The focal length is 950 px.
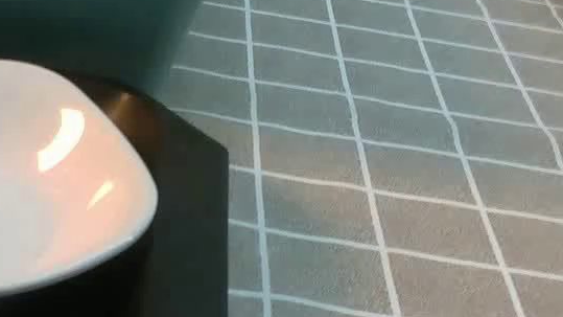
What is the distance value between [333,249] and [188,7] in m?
0.12

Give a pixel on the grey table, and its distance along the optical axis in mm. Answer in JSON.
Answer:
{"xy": [461, 164], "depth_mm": 473}

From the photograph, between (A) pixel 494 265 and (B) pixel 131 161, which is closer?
(B) pixel 131 161

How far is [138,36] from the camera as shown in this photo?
41.1 centimetres

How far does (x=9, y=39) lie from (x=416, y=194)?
19.5 cm

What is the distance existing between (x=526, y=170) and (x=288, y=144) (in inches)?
4.70

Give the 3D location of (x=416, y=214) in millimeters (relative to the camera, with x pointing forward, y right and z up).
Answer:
(428, 59, -25)

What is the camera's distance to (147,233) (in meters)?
0.33

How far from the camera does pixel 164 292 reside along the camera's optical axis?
0.30 m

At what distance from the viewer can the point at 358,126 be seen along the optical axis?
1.582 feet

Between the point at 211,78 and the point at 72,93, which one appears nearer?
the point at 72,93

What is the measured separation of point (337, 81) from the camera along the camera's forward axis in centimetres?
51.7

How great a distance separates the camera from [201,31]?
52.9cm

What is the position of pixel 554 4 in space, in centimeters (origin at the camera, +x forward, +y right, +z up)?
(67.6, 17.9, 10.1)

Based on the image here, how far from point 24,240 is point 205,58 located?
0.652 ft

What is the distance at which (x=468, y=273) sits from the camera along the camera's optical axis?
401mm

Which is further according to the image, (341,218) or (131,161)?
(341,218)

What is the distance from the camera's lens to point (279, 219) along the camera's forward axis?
1.316ft
